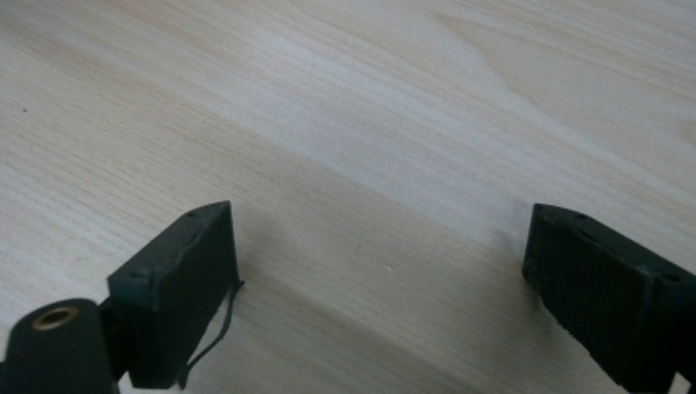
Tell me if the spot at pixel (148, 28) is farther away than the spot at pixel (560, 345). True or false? true
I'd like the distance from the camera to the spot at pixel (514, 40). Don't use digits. twelve centimetres
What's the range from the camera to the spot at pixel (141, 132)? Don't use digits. twelve centimetres
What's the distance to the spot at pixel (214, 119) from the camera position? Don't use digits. twelve centimetres
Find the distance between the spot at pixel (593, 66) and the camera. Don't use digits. twelve centimetres
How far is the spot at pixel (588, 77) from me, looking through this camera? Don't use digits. twelve centimetres
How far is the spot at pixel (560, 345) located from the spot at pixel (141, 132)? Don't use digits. fourteen centimetres
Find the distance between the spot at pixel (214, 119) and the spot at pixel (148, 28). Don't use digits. five centimetres
